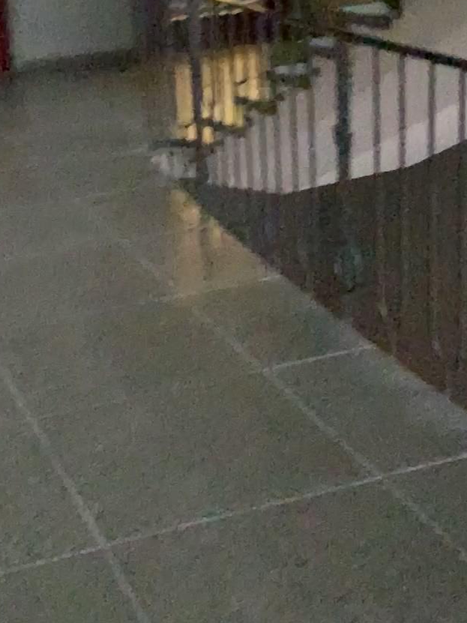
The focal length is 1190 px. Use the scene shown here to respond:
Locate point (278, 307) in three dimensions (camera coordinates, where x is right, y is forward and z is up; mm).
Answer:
(145, 3877, 16)

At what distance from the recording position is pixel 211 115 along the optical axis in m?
4.36

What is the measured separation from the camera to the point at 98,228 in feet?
15.5

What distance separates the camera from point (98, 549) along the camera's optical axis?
263 cm

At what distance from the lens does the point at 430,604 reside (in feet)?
7.95

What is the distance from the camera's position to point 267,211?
4.05 m

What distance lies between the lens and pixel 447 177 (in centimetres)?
311

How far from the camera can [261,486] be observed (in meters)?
2.86

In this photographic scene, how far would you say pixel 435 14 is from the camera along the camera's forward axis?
4214 millimetres

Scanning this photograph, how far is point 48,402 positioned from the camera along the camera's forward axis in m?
3.31
